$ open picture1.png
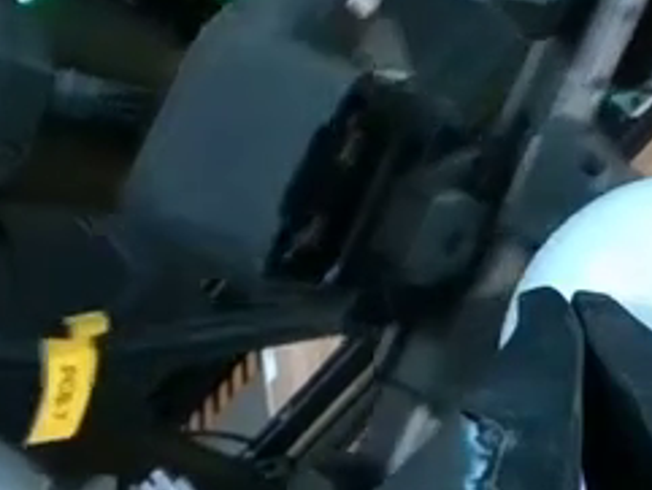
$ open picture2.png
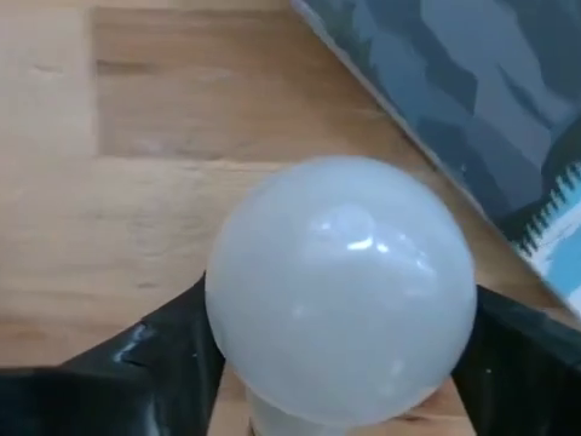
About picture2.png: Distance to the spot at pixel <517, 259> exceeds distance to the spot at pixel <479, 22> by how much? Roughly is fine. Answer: Roughly 0.02 meters.
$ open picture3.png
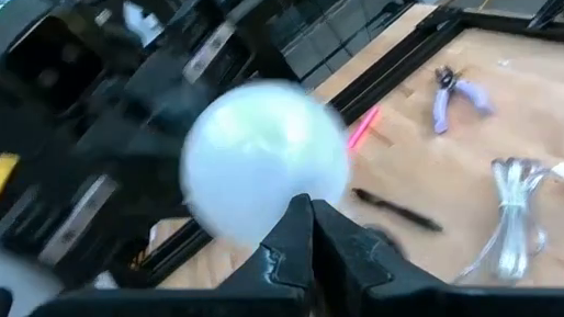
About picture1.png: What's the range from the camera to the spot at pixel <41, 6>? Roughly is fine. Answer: Roughly 0.20 meters.
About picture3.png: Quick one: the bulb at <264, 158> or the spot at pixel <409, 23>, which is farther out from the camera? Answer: The spot at pixel <409, 23>.
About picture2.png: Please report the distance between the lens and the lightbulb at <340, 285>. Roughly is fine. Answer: Roughly 0.07 meters.
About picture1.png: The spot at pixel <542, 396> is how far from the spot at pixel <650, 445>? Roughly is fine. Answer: Roughly 0.01 meters.
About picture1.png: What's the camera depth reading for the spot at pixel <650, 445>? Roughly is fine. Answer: Roughly 0.07 meters.
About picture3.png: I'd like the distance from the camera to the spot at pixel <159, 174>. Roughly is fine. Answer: Roughly 0.18 meters.
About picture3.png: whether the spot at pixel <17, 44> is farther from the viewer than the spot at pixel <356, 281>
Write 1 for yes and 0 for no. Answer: 1
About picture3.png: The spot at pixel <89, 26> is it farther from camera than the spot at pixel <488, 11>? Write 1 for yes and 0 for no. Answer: 0
